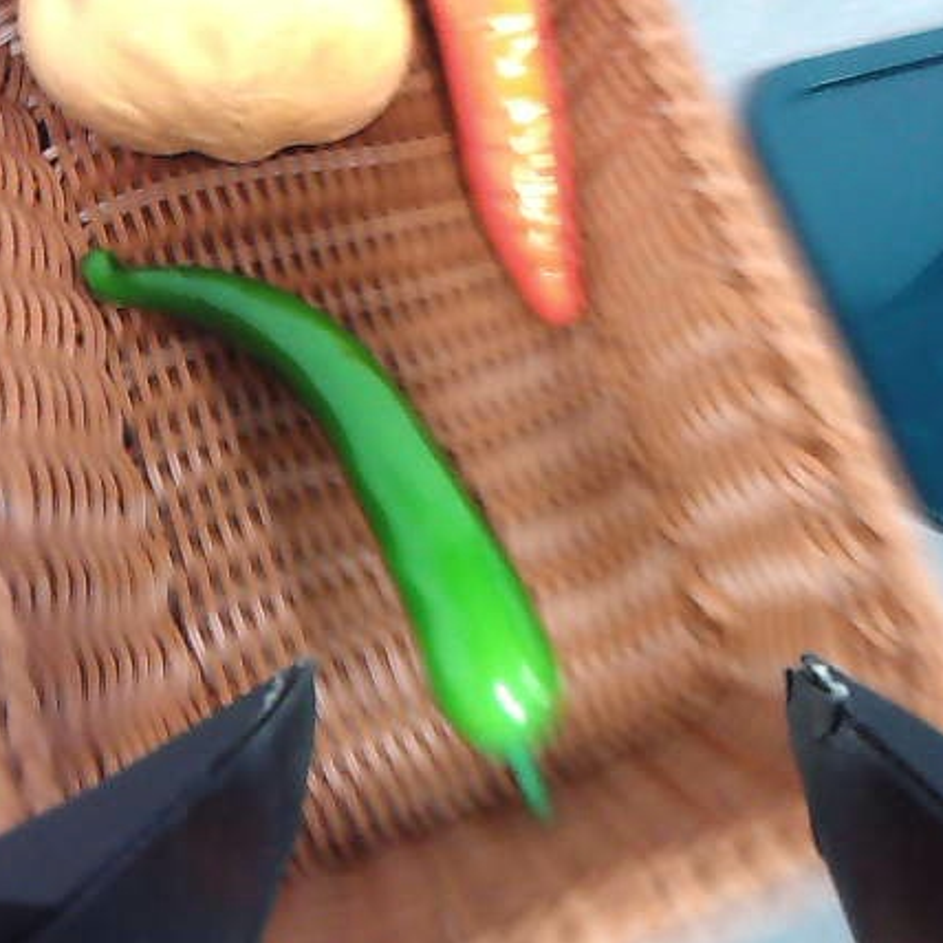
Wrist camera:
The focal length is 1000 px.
If the camera rolled a half turn around its lens axis, which side of the image would the wicker basket located at (31,556) be on, right or left?
(a) left
(b) right
b

If the photo is cropped starting at the lower edge, would the red-orange carrot be removed before the pepper located at (413,490)?
(a) no
(b) yes
a

If someone blew on the wicker basket located at (31,556) from the side facing the middle of the photo, which way would it drift in the image, right or left?
(a) left
(b) right
a

